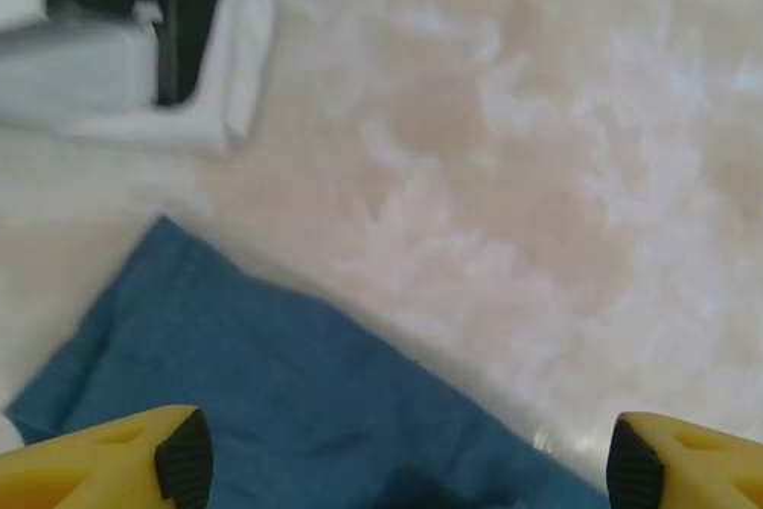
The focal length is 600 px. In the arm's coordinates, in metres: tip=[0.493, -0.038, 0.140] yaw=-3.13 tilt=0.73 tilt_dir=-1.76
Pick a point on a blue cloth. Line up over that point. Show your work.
Blue cloth: at (361, 471)
Where the gripper would land: (348, 407)
Gap right in the image ≈ 0.005 m
Gap up in the image ≈ -0.020 m
Image right, in the arm's axes = (cos(yaw), sin(yaw)) = (cos(-3.13), sin(-3.13)) = (-1.000, -0.012)
Image up, in the arm's axes = (-sin(yaw), cos(yaw)) = (0.012, -1.000)
Move = gap right × image right + gap up × image up = 0.005 × (-1.000, -0.012) + (-0.020) × (0.012, -1.000) = (-0.005, 0.020) m
Goal = tip + move = (0.493, -0.038) + (-0.005, 0.020) = (0.488, -0.018) m
Length of the move = √((-0.005)² + 0.020²) = 0.021 m
Lined up to begin with (within 0.02 m)? 0.021 ≥ 0.02, so no
